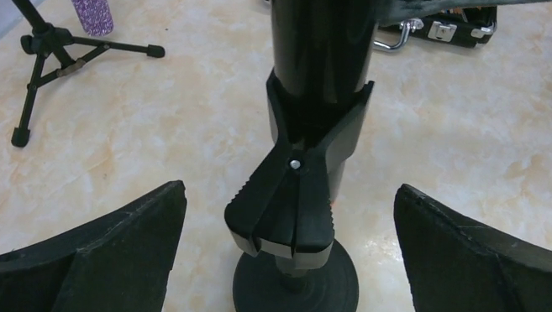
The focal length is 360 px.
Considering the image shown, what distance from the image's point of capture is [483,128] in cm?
39.7

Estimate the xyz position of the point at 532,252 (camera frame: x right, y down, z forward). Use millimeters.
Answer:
(57, 21, 78)

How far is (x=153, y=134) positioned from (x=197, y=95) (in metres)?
0.07

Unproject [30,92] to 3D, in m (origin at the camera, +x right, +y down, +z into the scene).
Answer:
(-0.271, -0.070, 0.403)

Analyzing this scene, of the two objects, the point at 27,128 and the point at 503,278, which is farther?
the point at 27,128

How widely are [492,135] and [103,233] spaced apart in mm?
414

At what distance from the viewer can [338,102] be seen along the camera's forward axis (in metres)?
0.14

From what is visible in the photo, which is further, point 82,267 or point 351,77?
point 351,77

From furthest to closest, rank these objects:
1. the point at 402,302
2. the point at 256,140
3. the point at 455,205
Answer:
the point at 256,140 > the point at 455,205 > the point at 402,302

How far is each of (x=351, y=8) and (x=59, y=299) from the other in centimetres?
10.3

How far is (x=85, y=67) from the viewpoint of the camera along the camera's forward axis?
0.47 meters

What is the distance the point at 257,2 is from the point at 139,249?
47.7cm

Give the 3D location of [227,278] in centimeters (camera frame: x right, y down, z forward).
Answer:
(-4.4, 11.1, 33.3)

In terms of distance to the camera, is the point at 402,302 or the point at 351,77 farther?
the point at 402,302

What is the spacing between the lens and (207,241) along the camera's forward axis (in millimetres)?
350

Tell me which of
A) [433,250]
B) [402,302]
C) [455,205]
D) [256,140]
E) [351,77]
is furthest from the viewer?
[256,140]

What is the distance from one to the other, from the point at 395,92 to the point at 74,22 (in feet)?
1.47

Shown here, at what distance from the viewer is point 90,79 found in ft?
1.50

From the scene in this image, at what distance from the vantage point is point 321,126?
0.15 metres

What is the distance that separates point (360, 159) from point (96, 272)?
1.080 feet

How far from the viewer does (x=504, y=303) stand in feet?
0.24

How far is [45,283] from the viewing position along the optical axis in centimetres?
6.8

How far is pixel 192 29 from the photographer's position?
19.38 inches
